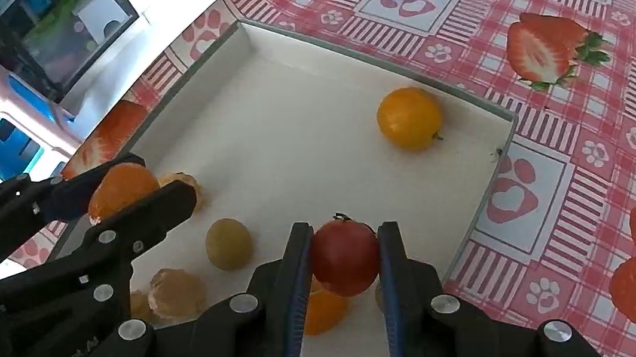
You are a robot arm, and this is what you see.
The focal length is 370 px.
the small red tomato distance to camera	10 cm
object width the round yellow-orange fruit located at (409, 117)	4 cm
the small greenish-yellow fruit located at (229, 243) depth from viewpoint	18 cm
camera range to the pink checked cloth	18 cm
